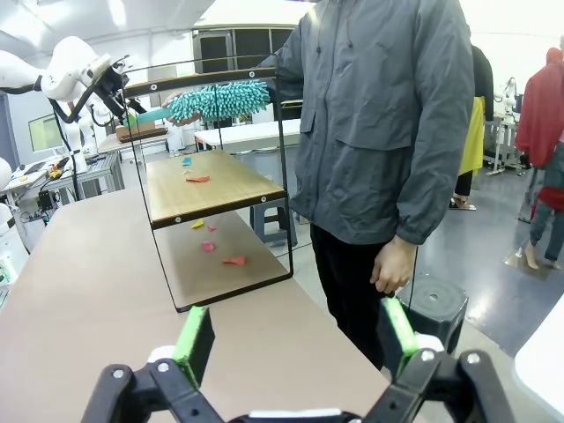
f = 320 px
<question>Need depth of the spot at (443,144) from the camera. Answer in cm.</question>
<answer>approximately 47.2 cm</answer>
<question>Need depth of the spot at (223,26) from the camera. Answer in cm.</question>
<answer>approximately 552.1 cm</answer>
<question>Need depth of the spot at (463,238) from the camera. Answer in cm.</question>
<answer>approximately 223.4 cm</answer>
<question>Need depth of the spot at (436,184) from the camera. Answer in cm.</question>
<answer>approximately 49.3 cm</answer>
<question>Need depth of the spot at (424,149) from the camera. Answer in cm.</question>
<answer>approximately 49.2 cm</answer>
